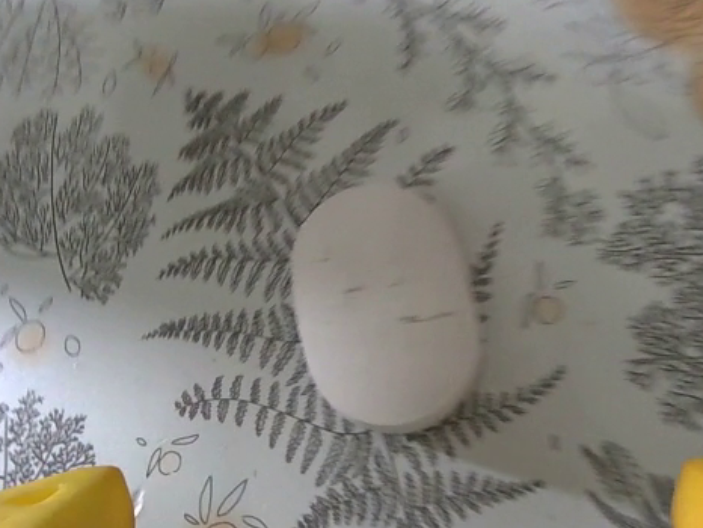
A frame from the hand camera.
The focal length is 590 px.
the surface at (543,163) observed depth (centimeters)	16.8
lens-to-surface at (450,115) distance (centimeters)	17.9
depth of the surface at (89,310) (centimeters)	17.4
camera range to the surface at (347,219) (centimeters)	14.2
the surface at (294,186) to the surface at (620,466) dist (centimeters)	11.6
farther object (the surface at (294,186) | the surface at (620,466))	surface at (294,186)
